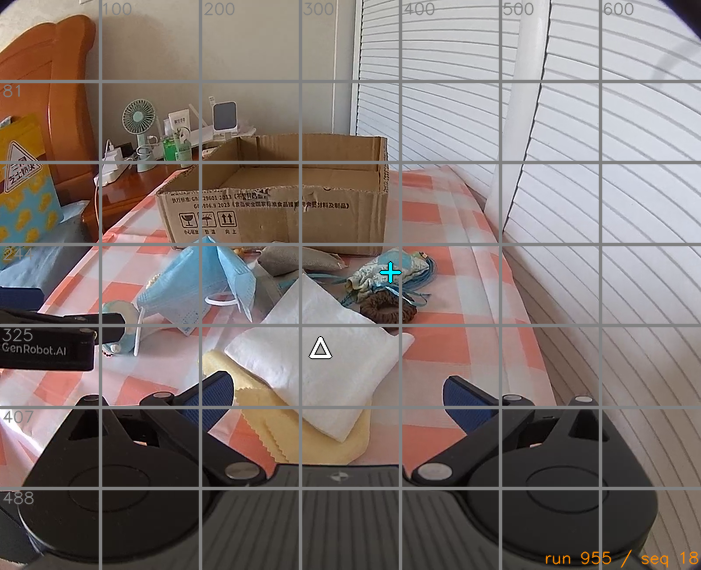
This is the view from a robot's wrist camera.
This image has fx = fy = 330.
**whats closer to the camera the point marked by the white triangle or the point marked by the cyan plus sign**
the point marked by the white triangle

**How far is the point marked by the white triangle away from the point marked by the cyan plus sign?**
about 94mm

